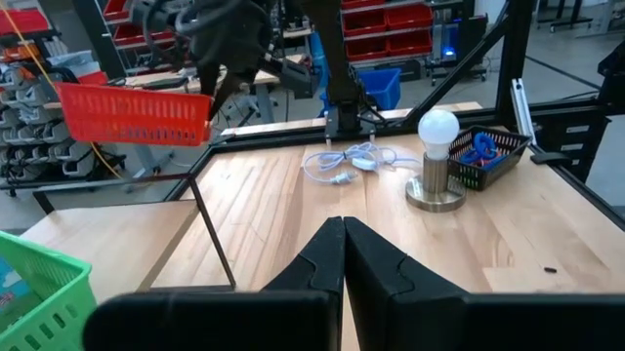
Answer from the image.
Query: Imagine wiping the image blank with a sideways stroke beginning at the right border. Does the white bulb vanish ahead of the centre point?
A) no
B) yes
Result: B
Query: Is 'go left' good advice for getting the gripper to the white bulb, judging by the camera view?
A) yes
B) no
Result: B
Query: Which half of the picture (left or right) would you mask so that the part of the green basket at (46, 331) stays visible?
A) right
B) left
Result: A
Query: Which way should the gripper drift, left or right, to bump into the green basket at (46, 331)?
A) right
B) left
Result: B
